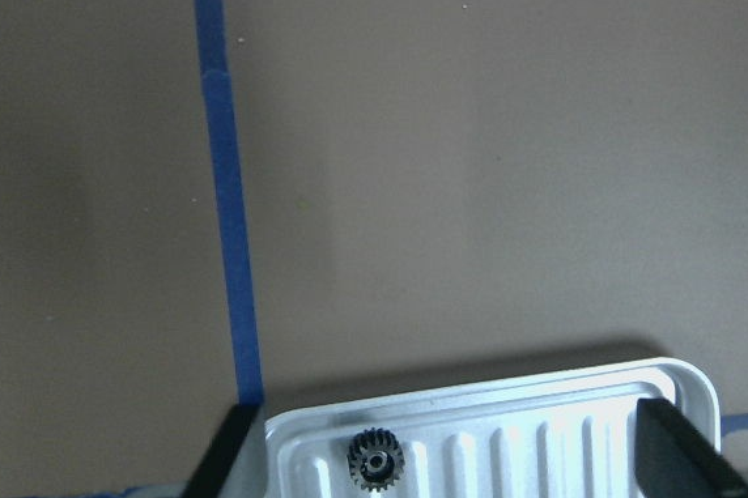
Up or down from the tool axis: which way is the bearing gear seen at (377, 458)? Down
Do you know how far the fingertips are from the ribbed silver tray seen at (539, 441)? 113 millimetres
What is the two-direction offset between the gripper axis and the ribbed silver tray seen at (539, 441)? 45 millimetres to the right and 54 millimetres down
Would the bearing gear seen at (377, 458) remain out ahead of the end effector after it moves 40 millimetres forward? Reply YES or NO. YES
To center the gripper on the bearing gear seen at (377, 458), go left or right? Left
